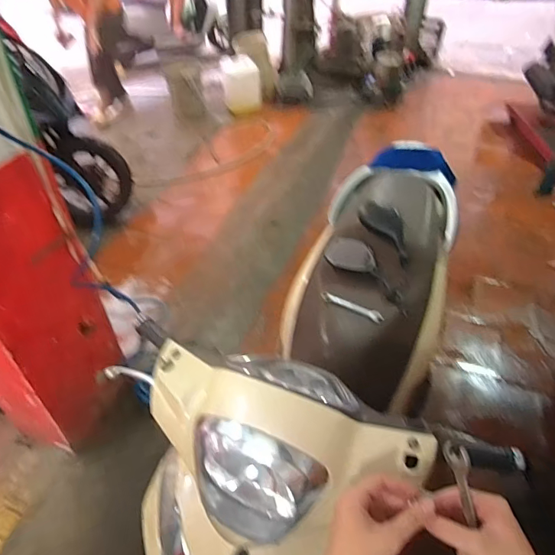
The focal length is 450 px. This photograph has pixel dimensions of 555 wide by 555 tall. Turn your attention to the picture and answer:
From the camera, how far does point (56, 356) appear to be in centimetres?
137.4

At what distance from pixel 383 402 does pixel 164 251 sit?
1976 mm

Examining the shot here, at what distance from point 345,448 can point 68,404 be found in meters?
1.174

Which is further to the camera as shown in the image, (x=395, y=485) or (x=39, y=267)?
(x=39, y=267)

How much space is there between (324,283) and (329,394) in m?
0.538

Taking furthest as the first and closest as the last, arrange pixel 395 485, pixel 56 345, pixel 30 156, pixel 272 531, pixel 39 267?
pixel 56 345, pixel 39 267, pixel 30 156, pixel 272 531, pixel 395 485

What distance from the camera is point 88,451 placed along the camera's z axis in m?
1.479

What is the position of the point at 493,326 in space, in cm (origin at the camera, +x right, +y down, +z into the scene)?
(97.3, 21.9, 203.2)

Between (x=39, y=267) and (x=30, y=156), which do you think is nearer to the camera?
(x=30, y=156)

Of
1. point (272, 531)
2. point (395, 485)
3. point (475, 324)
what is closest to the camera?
point (395, 485)

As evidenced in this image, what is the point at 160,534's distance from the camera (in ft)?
2.427

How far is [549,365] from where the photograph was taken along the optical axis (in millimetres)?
1884

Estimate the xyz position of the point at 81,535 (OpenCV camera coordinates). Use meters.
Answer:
(-0.602, 0.792, 1.384)

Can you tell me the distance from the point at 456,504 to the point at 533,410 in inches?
59.31

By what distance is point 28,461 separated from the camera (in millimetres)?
1598

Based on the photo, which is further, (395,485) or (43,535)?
(43,535)

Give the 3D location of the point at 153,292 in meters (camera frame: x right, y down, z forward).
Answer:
(-0.621, 0.075, 2.255)

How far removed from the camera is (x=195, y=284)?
2209mm

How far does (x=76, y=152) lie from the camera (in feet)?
8.347

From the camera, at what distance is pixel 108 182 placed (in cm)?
264.1

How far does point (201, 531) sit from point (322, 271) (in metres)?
0.704

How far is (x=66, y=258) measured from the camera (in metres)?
1.295

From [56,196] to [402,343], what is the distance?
38.37 inches
